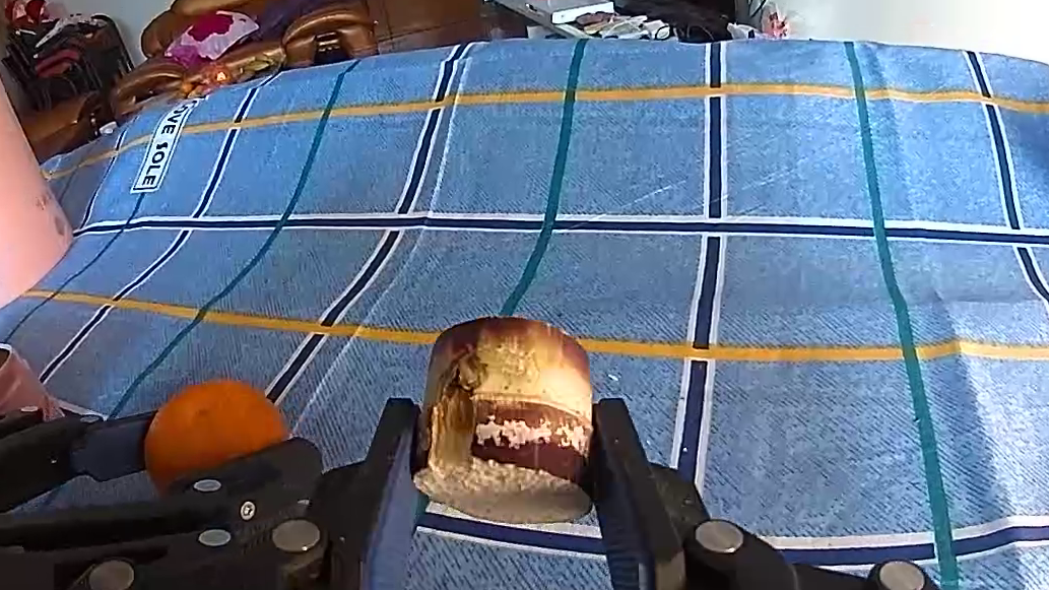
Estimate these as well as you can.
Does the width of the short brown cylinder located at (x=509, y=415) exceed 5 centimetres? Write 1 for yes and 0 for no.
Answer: 0
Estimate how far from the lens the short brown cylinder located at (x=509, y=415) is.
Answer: Looks like 0.102 metres.
